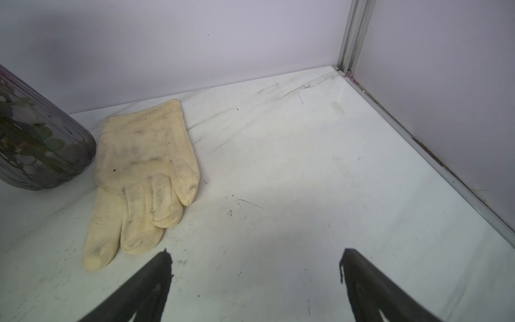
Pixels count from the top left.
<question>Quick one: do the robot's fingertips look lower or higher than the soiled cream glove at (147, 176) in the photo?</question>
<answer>lower</answer>
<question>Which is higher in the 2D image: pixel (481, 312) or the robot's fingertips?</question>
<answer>the robot's fingertips</answer>
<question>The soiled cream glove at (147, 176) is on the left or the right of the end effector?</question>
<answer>left</answer>
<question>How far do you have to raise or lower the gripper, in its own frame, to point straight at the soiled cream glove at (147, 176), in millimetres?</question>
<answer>down 39 millimetres</answer>
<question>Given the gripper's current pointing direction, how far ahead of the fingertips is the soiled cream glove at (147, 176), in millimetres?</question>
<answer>140 millimetres</answer>
